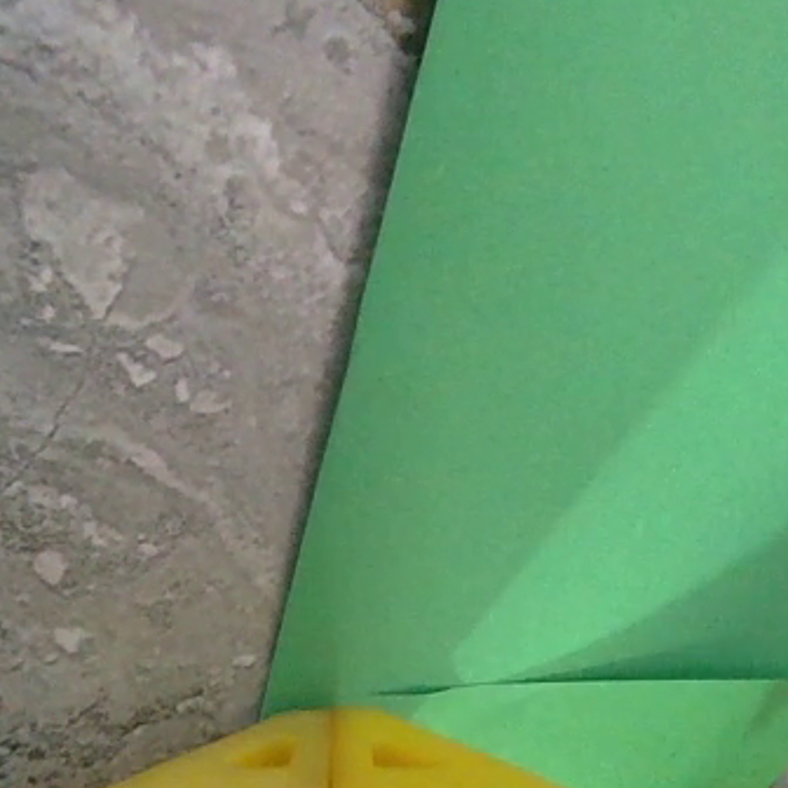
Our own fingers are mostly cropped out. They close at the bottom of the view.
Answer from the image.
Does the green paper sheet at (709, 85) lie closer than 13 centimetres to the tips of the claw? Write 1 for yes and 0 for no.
1
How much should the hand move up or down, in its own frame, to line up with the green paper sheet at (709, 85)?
up by 6.2 centimetres
